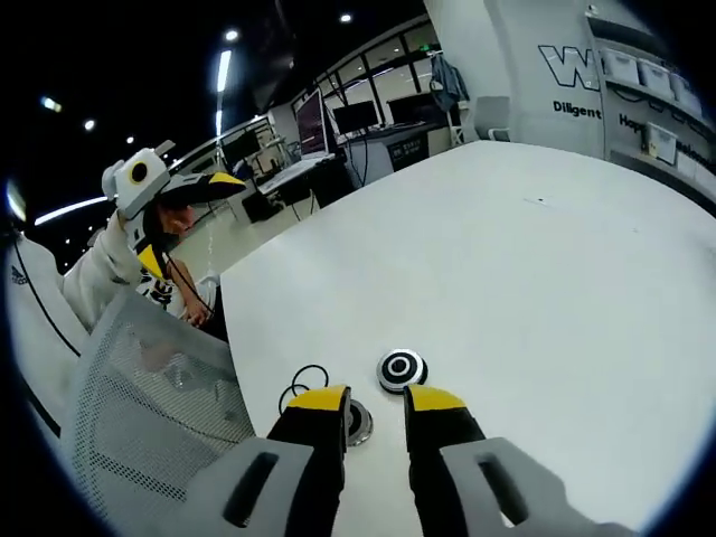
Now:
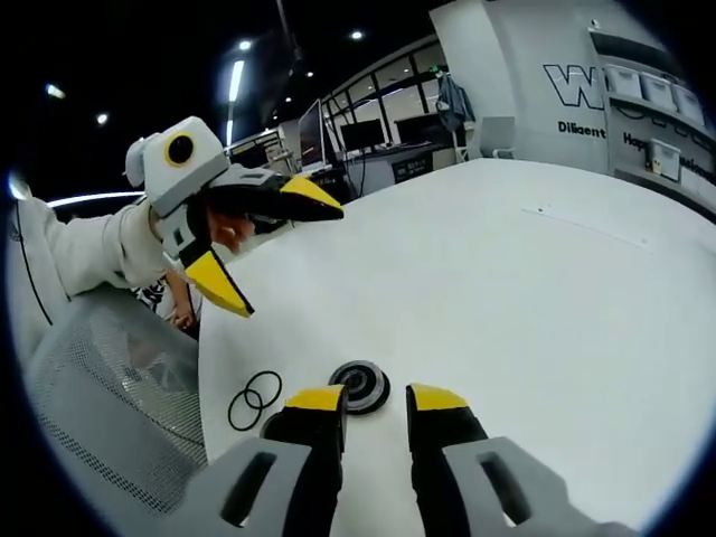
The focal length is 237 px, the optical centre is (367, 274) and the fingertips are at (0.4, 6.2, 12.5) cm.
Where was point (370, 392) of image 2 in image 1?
[413, 375]
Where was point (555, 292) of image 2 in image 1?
[554, 282]
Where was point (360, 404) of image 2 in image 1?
[402, 387]
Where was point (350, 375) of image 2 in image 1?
[395, 361]
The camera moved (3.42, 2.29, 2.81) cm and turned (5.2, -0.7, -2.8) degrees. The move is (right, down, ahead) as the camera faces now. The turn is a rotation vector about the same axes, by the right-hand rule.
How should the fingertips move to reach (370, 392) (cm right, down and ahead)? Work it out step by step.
In image 1: (413, 375)
Lens distortion: too large to triangulate
Depth: about 14.8 cm
Right of the camera: about 0.2 cm
Down from the camera: about 8.0 cm
From the fingertips = (right, down, depth) - fingertips = (0.2, 8.0, 14.8) - (0.4, 6.2, 12.5) = (-0.2, 1.8, 2.3) cm
Would closing now pinch that exact spot? no
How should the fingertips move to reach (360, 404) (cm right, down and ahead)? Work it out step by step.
In image 1: (402, 387)
Lens distortion: too large to triangulate
Depth: about 14.3 cm
Right of the camera: about -0.5 cm
Down from the camera: about 8.8 cm
From the fingertips = (right, down, depth) - fingertips = (-0.5, 8.8, 14.3) - (0.4, 6.2, 12.5) = (-0.9, 2.6, 1.8) cm
Would closing now pinch that exact spot? no
